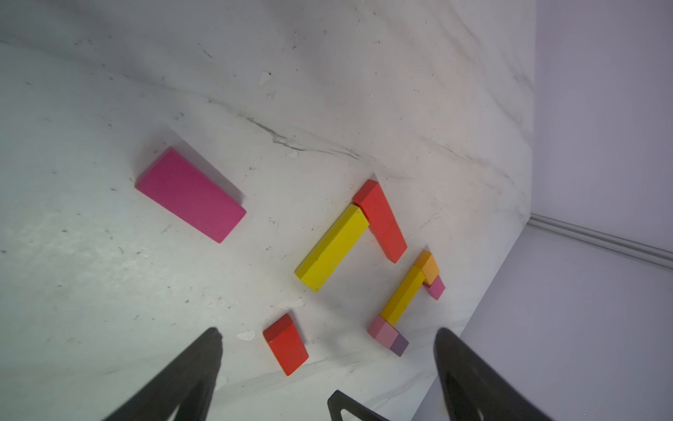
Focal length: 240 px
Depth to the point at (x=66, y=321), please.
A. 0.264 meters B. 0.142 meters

B

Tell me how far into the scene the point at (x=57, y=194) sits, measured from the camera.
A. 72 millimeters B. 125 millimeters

B

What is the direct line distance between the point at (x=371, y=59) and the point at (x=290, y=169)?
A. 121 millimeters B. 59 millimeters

A

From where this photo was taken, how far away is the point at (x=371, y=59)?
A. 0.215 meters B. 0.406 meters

A

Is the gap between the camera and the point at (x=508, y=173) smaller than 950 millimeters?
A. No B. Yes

B

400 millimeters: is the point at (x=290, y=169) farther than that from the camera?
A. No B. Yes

A

